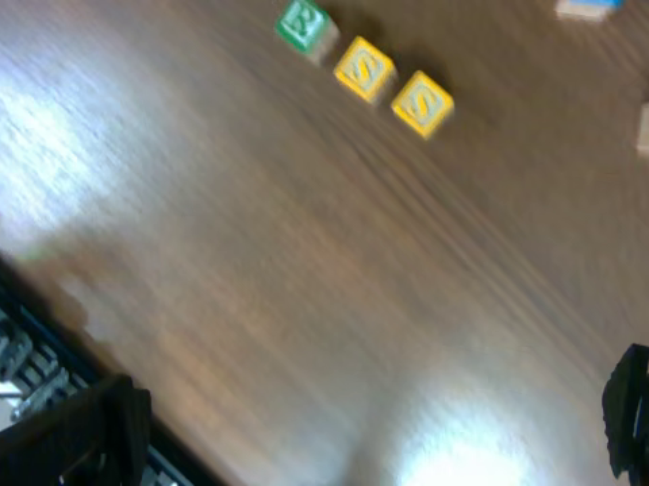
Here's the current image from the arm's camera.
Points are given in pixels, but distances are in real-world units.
Q1. If I drew a straight line from the point at 399,128 to the point at 16,184, how long would it be?
A1. 36.3cm

Q2. Determine whether the point at 16,184 is positioned at a distance of less than 80cm from the camera.
A2. yep

Q3. Checking: how far is the point at 434,243 from my camera right now?
A3. 33.4cm

Q4. What distance is the point at 227,373 from the camera at?
A4. 40.7cm

